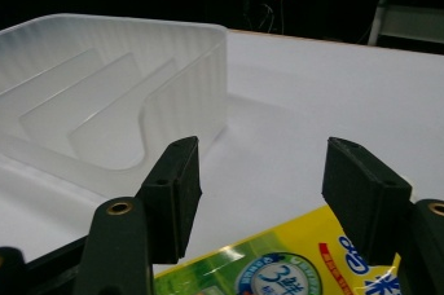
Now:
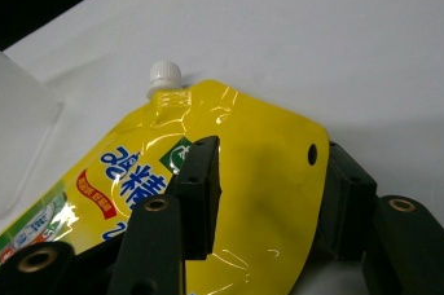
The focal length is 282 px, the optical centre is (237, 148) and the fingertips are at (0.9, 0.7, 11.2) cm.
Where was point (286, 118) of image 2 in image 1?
out of view
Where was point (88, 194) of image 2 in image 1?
[336, 277]
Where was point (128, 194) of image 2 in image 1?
out of view
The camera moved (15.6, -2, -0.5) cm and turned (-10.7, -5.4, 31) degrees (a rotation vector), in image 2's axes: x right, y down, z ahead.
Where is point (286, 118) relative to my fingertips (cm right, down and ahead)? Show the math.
In image 1: out of view, so can't triangulate
Depth ≈ 11.2 cm
Right of the camera = (x − centre x) × depth / focal length = (286 − 237) × 11.2 / 282 = 1.9 cm
Down from the camera = (y − centre y) × depth / focal length = (118 − 148) × 11.2 / 282 = -1.2 cm
From the fingertips = (right, down, depth) − fingertips = (1.9, -1.2, 11.2) − (0.9, 0.7, 11.2) = (1.0, -1.9, 0.0) cm
Between the fingers? maybe
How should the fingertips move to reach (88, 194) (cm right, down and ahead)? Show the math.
In image 1: (336, 277)
Lens distortion: small
Corrected for the turn = (336, 277) rotated by (10.7, 5.4, -31) degrees = (400, 150)
Shift in x = 400 − 88 = 312 px
Pixels from centre = 400 − 237 = 163 px
Depth = (focal length × move right − pixels from centre × move ahead) / shift = (282 × 15.6 − 163 × (-0.5)) / 312 = (4399.2 − (-81.5)) / 312 = 4480.7 / 312 = 14.4 cm
Right of the camera = (x − centre x) × depth / focal length = (88 − 237) × 14.4 / 282 = -7.6 cm
Down from the camera = (y − centre y) × depth / focal length = (194 − 148) × 14.4 / 282 = 2.3 cm
From the fingertips = (right, down, depth) − fingertips = (-7.6, 2.3, 14.4) − (0.9, 0.7, 11.2) = (-8.5, 1.6, 3.2) cm
Between the fingers? no
